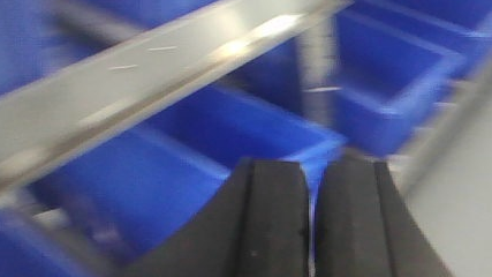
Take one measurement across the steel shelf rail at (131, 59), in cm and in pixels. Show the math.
Physical span ≈ 11.4 cm
Endpoints: (114, 27), (159, 109)
Span in pixels = sqrt((159 - 114)^2 + (109 - 27)^2) = 94 px
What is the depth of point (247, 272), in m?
0.087
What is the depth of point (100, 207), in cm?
100.9
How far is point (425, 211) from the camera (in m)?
1.607
